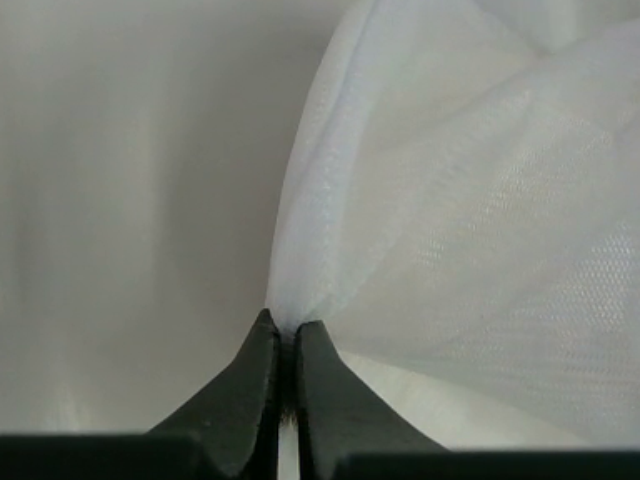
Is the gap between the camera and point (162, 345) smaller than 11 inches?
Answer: Yes
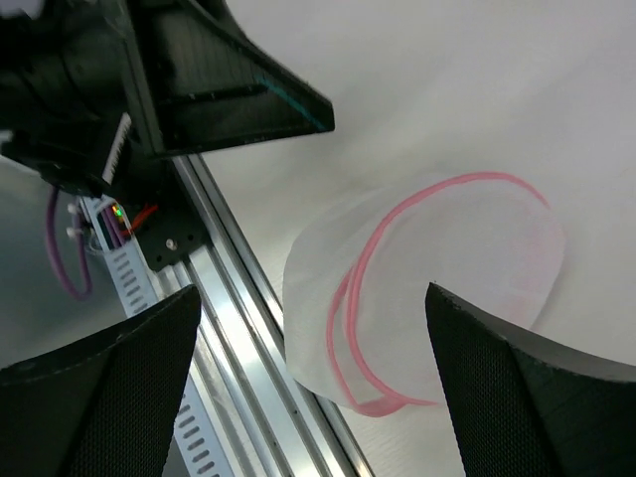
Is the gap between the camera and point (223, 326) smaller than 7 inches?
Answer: No
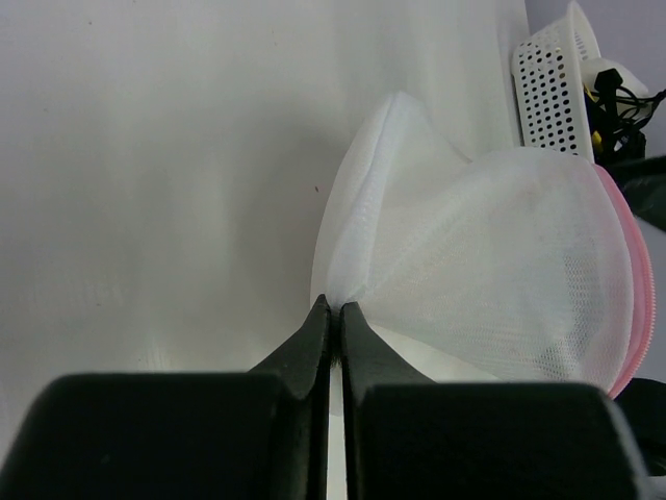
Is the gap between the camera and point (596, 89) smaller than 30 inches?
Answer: Yes
